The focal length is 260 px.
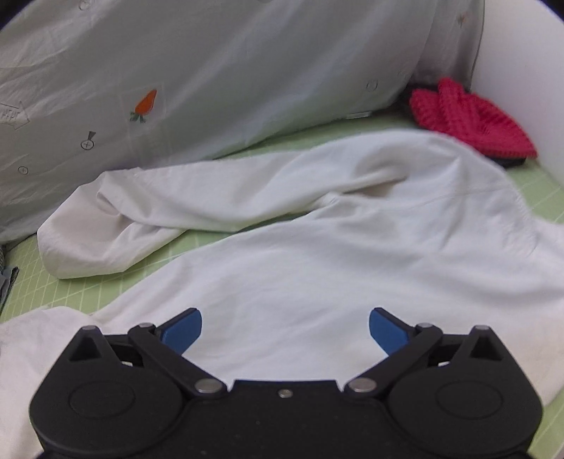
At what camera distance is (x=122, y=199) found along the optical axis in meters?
0.340

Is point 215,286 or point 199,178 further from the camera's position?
point 199,178

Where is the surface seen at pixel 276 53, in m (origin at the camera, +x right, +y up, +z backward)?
(-0.021, 0.314, -0.344)

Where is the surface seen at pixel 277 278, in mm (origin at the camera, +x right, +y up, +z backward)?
(-10, -32, -250)

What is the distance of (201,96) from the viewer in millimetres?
373

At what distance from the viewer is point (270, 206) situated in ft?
0.990

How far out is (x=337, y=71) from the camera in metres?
0.389

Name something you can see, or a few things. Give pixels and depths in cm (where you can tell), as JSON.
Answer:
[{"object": "sheet", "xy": [211, 71], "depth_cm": 34.2}, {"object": "white wall", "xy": [525, 71]}]

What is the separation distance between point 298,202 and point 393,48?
15.28 inches

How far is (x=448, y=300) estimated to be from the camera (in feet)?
0.693

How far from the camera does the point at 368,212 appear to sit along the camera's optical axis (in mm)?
280

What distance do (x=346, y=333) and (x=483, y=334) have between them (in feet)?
0.494

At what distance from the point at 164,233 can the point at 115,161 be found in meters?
0.237

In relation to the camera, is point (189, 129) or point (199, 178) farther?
point (189, 129)

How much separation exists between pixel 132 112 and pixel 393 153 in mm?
415

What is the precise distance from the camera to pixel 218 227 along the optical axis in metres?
0.311

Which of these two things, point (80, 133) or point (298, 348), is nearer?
point (298, 348)

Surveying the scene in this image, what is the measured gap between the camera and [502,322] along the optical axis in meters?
0.191
